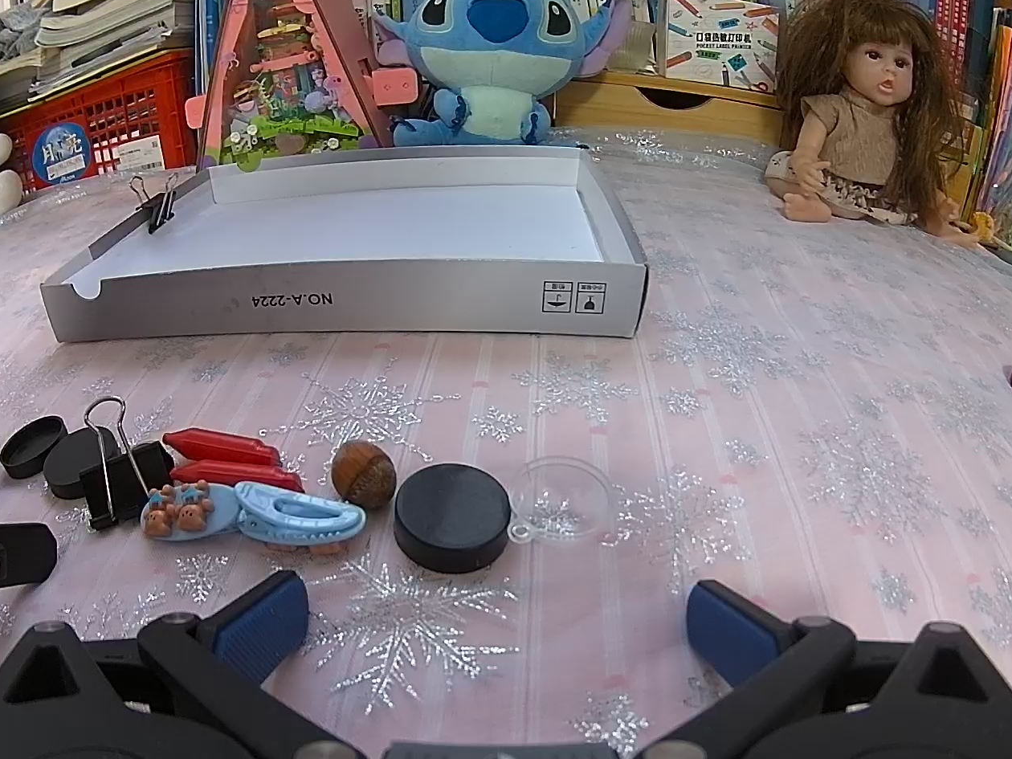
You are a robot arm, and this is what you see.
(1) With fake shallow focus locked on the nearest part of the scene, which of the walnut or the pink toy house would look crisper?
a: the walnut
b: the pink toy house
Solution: a
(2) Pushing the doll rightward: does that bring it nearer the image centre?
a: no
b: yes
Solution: a
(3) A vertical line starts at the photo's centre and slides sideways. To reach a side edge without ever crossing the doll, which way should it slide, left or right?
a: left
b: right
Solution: a
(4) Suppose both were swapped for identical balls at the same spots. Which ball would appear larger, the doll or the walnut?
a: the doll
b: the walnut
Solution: b
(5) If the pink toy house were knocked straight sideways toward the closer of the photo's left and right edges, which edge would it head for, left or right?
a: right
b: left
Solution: b
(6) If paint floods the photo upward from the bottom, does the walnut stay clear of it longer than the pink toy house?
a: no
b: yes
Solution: a
